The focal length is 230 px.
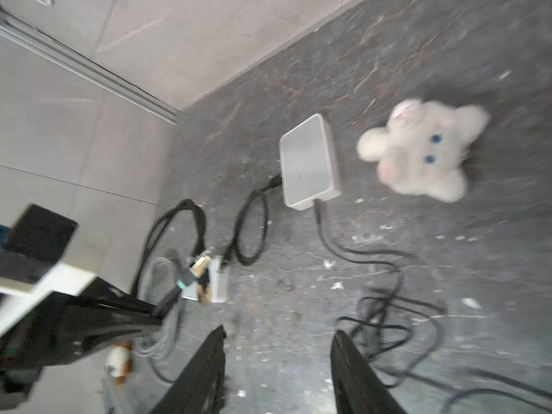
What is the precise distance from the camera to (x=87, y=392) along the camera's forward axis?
0.63 metres

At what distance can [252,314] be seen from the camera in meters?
0.33

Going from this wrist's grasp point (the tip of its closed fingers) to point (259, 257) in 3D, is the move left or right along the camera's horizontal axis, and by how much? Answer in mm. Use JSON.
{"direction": "left", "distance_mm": 25}

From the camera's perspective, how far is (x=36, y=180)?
568 millimetres

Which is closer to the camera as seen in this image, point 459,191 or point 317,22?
point 459,191

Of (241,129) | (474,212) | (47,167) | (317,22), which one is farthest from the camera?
(47,167)

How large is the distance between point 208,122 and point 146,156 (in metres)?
0.31

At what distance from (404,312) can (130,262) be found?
2.488 ft

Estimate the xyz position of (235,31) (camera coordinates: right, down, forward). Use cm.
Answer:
(-7.8, -31.6, 44.7)

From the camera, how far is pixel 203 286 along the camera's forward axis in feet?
0.66

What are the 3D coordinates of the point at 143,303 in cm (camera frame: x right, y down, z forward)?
(-12.5, 8.6, 22.1)

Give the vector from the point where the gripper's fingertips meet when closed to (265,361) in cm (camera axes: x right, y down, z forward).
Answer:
(-1.3, 13.3, 19.9)

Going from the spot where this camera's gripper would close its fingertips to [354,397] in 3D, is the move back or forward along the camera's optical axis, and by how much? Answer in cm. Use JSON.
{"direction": "back", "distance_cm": 3.1}

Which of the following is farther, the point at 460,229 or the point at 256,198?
the point at 256,198

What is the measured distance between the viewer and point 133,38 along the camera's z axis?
513 mm

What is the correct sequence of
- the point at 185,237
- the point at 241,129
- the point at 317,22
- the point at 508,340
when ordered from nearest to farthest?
the point at 508,340
the point at 317,22
the point at 241,129
the point at 185,237

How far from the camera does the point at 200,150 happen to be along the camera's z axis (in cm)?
55.7

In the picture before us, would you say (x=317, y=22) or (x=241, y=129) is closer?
(x=317, y=22)

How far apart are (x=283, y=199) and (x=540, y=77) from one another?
0.26 meters

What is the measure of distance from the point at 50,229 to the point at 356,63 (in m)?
0.34

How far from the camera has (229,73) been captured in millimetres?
560

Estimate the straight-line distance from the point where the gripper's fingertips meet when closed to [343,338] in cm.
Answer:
2.8

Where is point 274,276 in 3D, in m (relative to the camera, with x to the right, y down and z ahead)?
(-0.003, 0.089, 0.315)

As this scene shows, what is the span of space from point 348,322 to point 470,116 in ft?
0.65

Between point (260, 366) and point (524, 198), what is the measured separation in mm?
311

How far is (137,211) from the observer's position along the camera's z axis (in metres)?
0.72

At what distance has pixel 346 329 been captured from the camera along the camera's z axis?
0.23 metres
